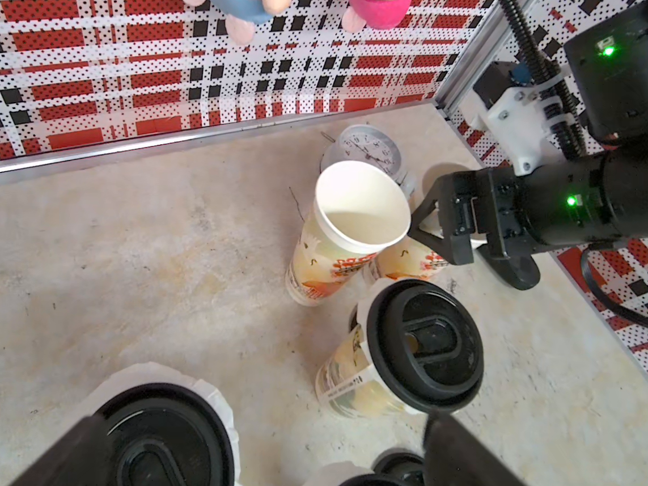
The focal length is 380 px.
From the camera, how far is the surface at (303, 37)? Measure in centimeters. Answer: In this image, the depth of the surface at (303, 37) is roughly 54.6cm.
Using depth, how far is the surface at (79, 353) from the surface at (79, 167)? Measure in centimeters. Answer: The estimated distance from the surface at (79, 167) to the surface at (79, 353) is 22.7cm.
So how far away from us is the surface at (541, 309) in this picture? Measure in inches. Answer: The range from the camera to the surface at (541, 309) is 23.7in.
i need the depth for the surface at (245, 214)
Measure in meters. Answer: In camera coordinates, the surface at (245, 214) has a depth of 0.503m.
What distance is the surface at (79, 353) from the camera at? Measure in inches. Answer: Along the camera's viewing axis, the surface at (79, 353) is 14.1in out.
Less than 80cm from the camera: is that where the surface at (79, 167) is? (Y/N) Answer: Y
